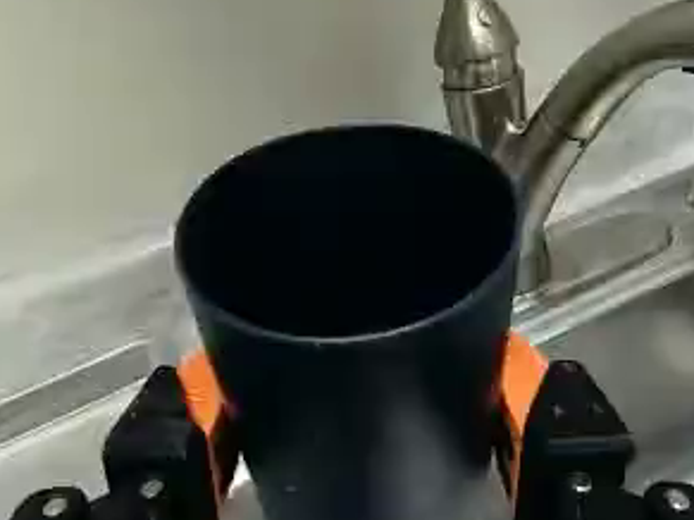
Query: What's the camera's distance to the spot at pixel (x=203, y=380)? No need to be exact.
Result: ~6 inches.
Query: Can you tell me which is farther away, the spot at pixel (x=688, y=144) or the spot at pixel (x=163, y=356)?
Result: The spot at pixel (x=688, y=144).
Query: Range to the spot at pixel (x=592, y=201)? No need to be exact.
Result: ~19 inches.
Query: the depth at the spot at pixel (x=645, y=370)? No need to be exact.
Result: ~16 inches.
